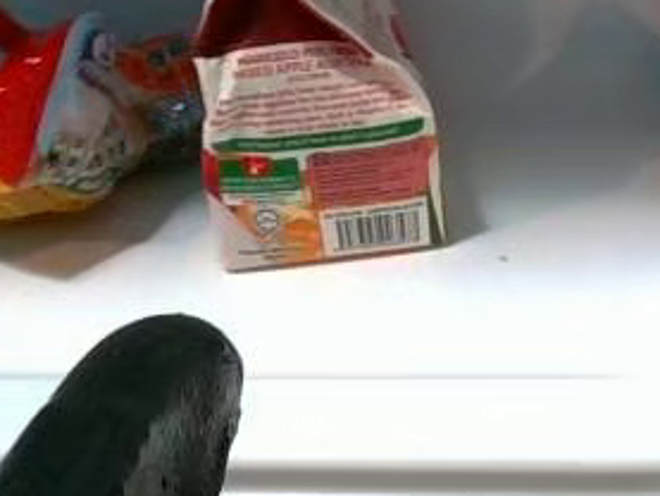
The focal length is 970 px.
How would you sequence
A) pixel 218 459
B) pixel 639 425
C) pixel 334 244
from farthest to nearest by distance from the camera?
pixel 334 244 → pixel 639 425 → pixel 218 459

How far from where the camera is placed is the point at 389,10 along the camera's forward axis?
0.316 metres

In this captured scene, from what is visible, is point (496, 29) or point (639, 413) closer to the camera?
point (639, 413)

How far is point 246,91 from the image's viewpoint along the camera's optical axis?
0.876 ft

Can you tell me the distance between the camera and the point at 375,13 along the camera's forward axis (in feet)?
0.957

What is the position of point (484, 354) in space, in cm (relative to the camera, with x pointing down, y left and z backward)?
(2.9, -4.2, -25.9)

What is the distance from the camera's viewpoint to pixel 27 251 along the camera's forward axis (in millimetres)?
323

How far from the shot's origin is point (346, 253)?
0.298 meters

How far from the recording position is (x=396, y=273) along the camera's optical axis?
11.50 inches

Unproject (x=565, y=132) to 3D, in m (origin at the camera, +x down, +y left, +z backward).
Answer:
(-0.042, -0.086, -0.349)

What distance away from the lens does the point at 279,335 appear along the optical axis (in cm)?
27.6

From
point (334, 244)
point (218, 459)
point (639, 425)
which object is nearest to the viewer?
point (218, 459)

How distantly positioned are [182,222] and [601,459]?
0.164 metres

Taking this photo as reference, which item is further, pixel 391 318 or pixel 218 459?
pixel 391 318

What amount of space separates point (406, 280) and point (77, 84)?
0.114m

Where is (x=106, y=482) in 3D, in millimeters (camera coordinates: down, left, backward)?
(17, 16, -70)

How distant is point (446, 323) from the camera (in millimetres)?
271

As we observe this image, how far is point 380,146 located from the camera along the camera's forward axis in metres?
0.276

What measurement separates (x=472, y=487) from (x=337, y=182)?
0.323 ft

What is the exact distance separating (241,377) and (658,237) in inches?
8.23

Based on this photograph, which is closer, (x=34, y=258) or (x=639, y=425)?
(x=639, y=425)

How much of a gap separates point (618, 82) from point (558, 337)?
145mm

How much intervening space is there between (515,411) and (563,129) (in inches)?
5.69
